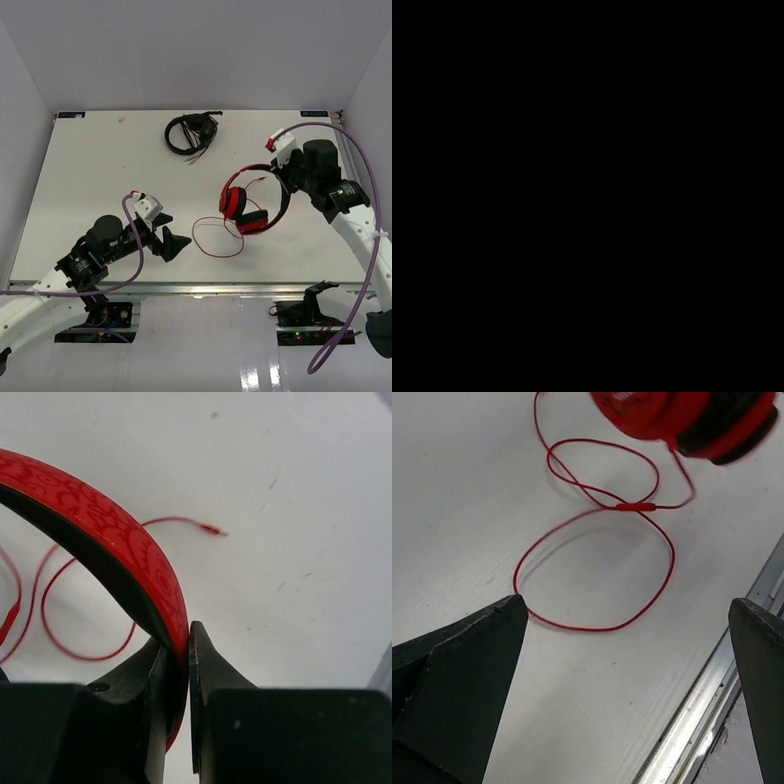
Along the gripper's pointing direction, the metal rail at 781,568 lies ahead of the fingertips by twenty centimetres.
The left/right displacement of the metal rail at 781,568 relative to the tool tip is seventeen centimetres right.
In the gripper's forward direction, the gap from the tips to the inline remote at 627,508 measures twenty-four centimetres.
